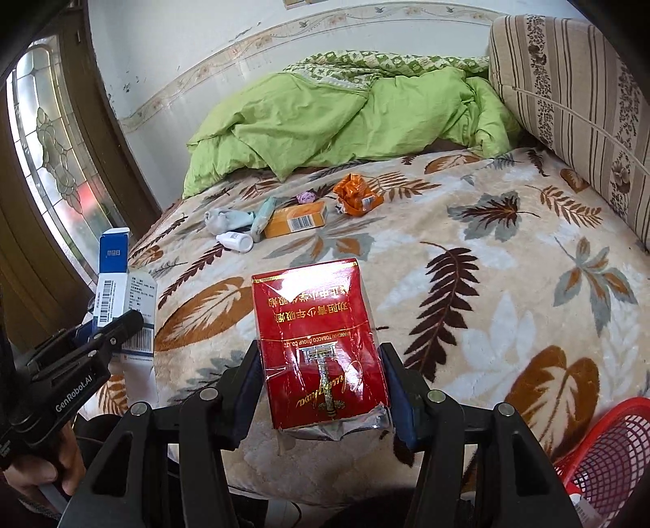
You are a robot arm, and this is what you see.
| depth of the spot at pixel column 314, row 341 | 10.8 cm |
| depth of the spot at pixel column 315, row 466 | 14.8 cm |
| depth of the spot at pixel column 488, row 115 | 41.1 cm |
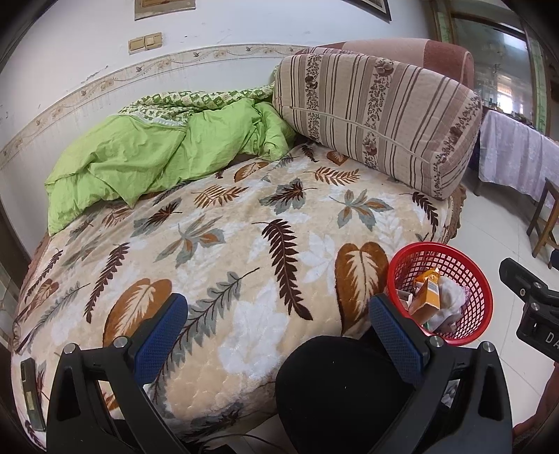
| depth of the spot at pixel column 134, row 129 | 58.7 cm |
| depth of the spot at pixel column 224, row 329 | 25.8 cm |
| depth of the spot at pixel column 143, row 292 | 31.0 cm |
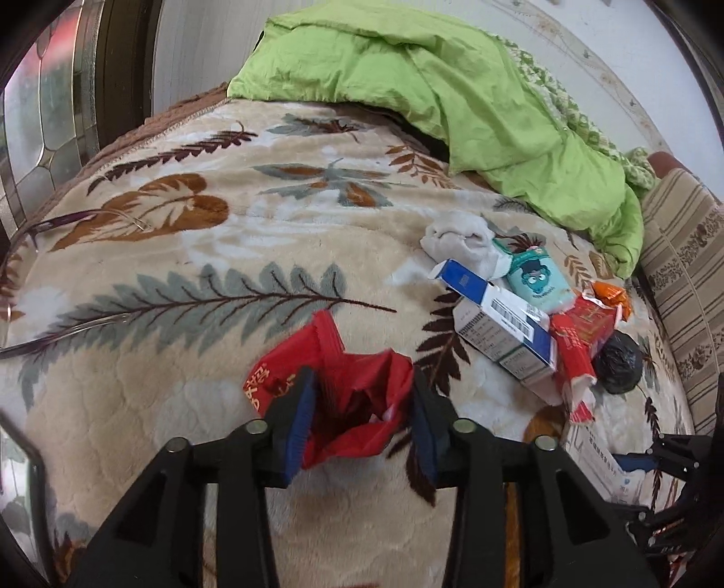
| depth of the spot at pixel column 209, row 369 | 12.3 cm |
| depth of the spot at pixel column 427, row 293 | 21.0 cm |
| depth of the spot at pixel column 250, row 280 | 16.7 cm |
